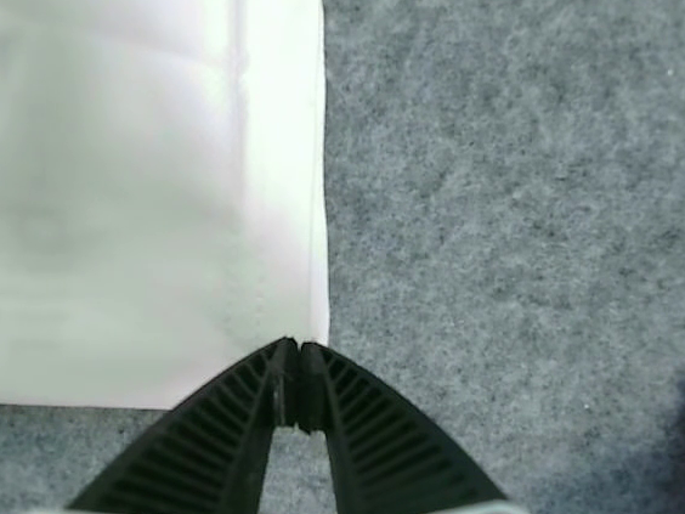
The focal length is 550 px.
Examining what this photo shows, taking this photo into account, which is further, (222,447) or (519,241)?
(519,241)

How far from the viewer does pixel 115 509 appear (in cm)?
8.0

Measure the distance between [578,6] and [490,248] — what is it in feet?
0.195

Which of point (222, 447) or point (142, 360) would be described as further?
point (142, 360)

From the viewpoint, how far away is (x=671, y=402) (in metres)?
0.143

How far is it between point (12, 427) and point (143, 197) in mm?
71

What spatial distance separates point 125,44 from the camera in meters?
0.130

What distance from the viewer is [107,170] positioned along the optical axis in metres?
0.135

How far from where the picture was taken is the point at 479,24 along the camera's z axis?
0.418 feet

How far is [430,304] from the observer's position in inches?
5.39

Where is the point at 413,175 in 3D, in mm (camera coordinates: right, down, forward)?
(17, -19, 132)

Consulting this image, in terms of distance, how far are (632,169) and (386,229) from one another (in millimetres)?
62

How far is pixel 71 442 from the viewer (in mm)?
146

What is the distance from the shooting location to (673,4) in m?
0.129

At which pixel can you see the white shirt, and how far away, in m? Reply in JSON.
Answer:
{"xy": [126, 186], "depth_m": 0.135}

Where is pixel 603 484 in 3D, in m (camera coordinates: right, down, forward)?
(0.068, 0.060, 0.145)

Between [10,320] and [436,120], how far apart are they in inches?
4.55

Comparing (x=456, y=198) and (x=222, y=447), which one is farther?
(x=456, y=198)
